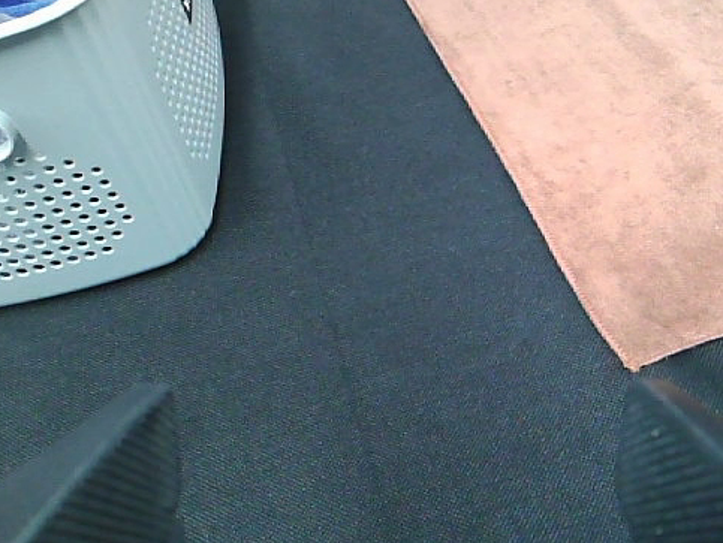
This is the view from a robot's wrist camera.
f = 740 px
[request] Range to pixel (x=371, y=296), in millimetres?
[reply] The camera is 444 millimetres from pixel (x=371, y=296).
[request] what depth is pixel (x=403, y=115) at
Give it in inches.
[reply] Pixel (x=403, y=115) sits about 21.0 inches away.
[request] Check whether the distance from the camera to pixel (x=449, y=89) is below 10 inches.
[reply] no
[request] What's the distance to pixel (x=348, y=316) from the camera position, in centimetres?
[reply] Estimated at 43.8 centimetres.
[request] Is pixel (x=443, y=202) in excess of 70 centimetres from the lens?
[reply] no
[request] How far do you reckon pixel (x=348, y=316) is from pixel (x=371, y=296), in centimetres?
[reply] Straight line: 1.9 centimetres.
